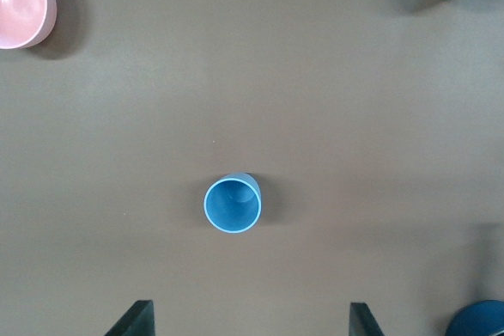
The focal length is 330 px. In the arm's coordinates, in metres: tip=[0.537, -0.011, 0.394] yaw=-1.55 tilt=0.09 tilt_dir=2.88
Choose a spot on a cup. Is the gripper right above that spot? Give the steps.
Cup: at (233, 198)
Where the gripper would land: (274, 176)
Error right in the picture: about -0.068 m
Error up in the picture: about -0.037 m
Picture right, in the arm's axes = (cos(yaw), sin(yaw)) = (cos(-1.55), sin(-1.55)) = (0.021, -1.000)
Picture up, in the arm's axes = (-sin(yaw), cos(yaw)) = (1.000, 0.021)
Move = error right * picture right + error up * picture up = -0.068 * (0.021, -1.000) + (-0.037) * (1.000, 0.021) = (-0.038, 0.067) m
Goal = tip + move = (0.537, -0.011) + (-0.038, 0.067) = (0.499, 0.056) m
Distance to move = sqrt((-0.038)^2 + 0.067^2) = 0.077 m
Lined up (within 0.02 m)? 0.077 >= 0.02, so no
